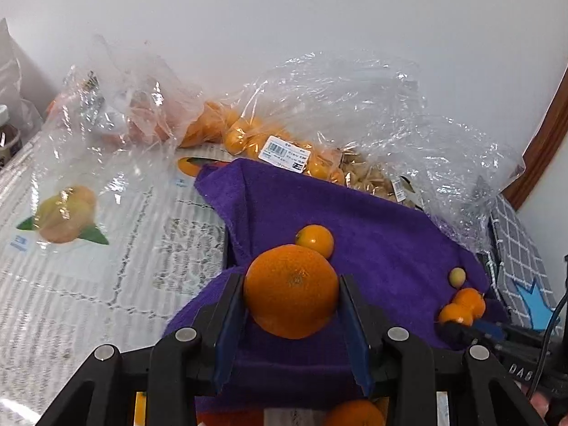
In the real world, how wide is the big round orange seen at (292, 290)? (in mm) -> 37 mm
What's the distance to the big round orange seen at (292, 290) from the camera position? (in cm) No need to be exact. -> 10 cm
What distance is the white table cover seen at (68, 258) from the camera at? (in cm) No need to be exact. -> 16 cm
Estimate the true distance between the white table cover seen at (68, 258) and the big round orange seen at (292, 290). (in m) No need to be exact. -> 0.17 m
